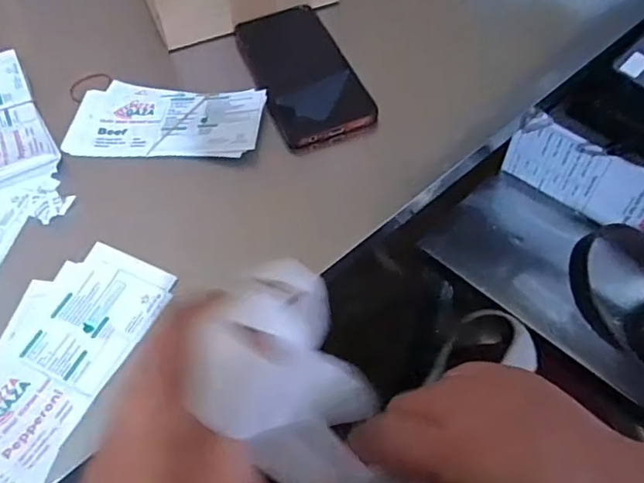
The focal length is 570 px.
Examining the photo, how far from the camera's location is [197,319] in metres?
0.223

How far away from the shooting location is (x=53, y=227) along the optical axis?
0.416m

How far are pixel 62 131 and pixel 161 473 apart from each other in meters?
0.349

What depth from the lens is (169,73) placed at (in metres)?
0.540

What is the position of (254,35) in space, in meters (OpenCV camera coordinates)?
(-0.065, -0.196, 0.539)

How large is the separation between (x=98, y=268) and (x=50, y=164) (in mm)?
114

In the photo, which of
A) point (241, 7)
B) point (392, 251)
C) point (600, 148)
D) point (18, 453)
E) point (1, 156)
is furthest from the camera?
point (392, 251)

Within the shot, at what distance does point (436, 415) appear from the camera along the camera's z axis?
0.250m

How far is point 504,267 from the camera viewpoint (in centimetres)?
62.5

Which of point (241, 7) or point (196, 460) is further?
point (241, 7)

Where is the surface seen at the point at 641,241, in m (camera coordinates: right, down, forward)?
(0.306, 0.000, 0.565)

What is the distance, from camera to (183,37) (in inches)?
20.50

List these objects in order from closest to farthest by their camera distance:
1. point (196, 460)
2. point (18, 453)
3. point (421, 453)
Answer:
point (196, 460), point (421, 453), point (18, 453)

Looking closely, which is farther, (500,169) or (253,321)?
(500,169)

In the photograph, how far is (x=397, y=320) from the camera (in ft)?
2.154

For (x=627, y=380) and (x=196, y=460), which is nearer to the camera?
(x=196, y=460)

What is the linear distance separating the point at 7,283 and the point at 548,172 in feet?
1.773

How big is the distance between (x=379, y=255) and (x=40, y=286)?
369 millimetres

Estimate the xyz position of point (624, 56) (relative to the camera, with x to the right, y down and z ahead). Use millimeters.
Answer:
(254, -156, 495)

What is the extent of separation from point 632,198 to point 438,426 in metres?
0.449

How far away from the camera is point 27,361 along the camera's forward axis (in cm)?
35.2

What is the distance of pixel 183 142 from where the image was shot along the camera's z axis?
1.490 feet

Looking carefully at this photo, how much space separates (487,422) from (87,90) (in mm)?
433
